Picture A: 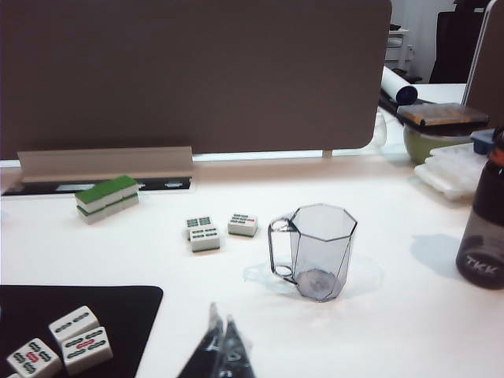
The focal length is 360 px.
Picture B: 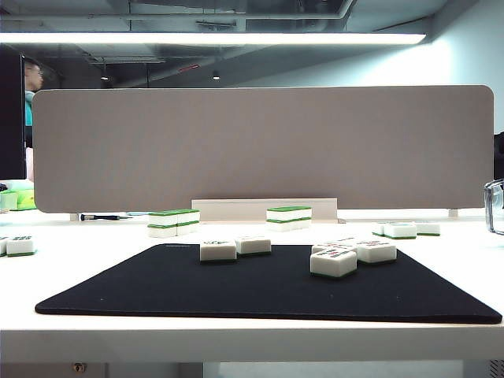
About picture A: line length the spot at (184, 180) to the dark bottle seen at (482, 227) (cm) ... 54.3
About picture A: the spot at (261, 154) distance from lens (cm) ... 88.7
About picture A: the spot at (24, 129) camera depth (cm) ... 77.6
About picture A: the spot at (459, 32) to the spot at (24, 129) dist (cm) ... 274.5
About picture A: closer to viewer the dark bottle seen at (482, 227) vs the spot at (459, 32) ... dark bottle seen at (482, 227)
